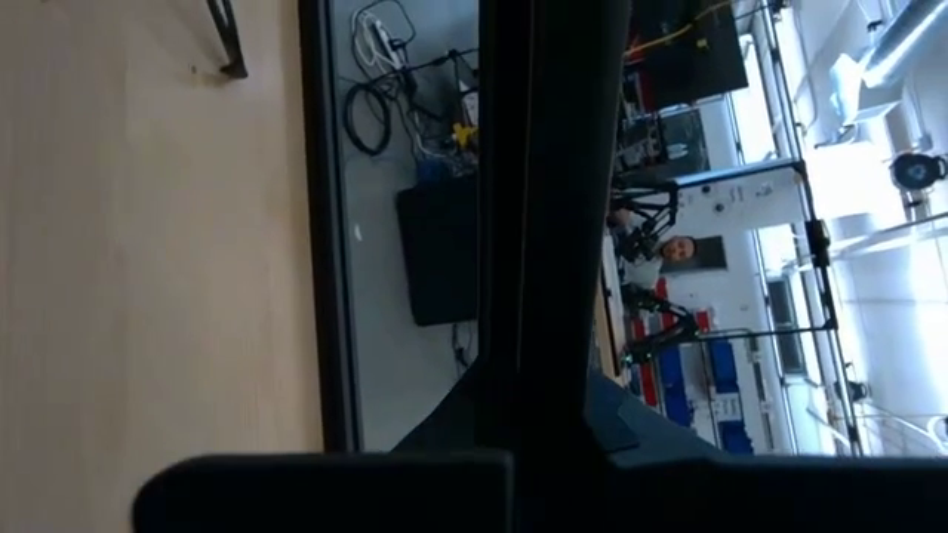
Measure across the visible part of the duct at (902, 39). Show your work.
Physical size ≈ 25.5 cm
Edge pixels: (888, 28), (919, 53)
Size in pixels = sqrt((919 - 888)^2 + (53 - 28)^2) = 40 px
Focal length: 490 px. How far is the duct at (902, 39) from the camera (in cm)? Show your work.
Distance from the camera = focal length * physical size / size in pixels = 490 * 25.5 / 40 = 312.4 cm
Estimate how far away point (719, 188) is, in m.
3.722
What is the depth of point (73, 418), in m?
0.194
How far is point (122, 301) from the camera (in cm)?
21.9
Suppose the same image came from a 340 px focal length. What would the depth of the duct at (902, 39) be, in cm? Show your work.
Distance from the camera = focal length * physical size / size in pixels = 340 * 25.5 / 40 = 216.8 cm
